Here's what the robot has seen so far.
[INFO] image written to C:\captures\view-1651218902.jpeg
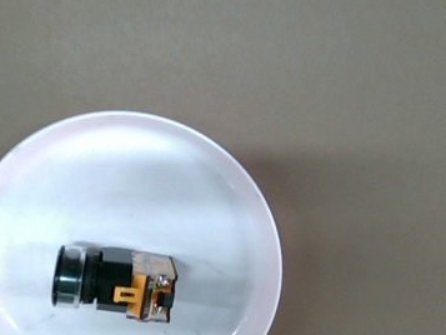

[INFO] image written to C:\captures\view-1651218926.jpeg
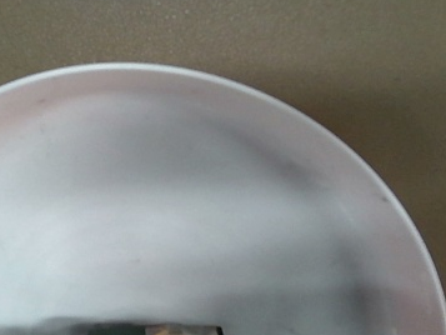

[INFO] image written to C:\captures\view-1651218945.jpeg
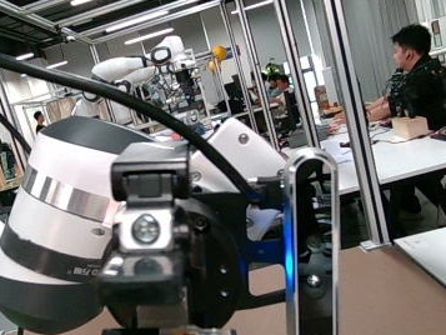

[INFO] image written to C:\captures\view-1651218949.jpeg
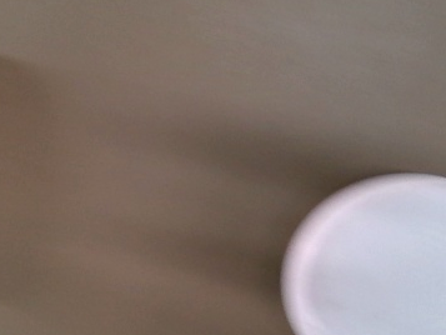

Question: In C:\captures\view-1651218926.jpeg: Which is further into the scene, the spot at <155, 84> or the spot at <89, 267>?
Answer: The spot at <89, 267>.

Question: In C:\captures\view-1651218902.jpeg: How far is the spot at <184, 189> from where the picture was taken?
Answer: 11.2 inches.

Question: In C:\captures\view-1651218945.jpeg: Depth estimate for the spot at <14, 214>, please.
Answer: 11.1 inches.

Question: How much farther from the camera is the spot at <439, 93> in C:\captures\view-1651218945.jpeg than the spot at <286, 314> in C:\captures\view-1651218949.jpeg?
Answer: 86.8 inches.

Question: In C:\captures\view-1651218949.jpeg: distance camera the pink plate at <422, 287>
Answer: 15.6 inches.

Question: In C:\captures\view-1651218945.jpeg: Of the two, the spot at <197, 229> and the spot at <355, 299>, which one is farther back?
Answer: The spot at <355, 299>.

